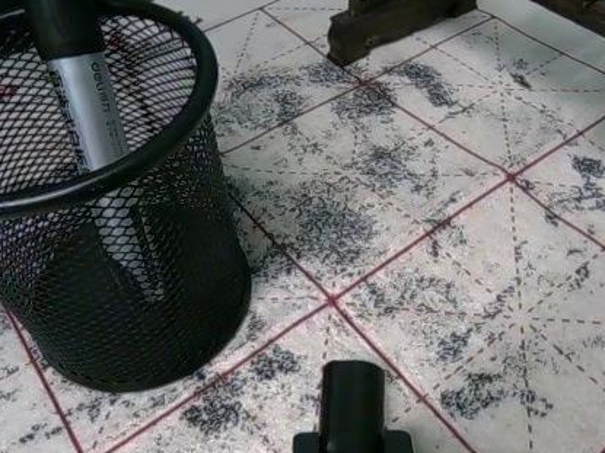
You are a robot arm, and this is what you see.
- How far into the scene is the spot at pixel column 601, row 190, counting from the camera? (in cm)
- 24.3 centimeters.
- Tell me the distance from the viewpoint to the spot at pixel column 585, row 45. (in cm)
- 31.4 centimeters.
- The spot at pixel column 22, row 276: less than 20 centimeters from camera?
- Yes.
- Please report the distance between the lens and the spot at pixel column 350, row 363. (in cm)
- 16.7 centimeters.
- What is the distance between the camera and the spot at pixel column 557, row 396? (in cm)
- 18.5 centimeters.
